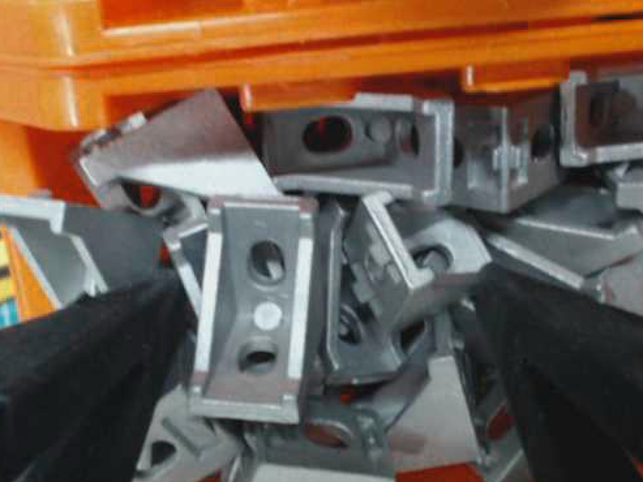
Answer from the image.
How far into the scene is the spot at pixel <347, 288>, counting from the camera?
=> 0.180 m
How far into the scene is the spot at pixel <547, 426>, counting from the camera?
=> 0.124 m
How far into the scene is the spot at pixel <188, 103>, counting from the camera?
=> 0.158 m
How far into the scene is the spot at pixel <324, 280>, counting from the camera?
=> 0.165 m
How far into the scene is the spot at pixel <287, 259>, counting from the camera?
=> 0.159 m
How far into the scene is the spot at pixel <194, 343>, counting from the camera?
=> 0.170 m
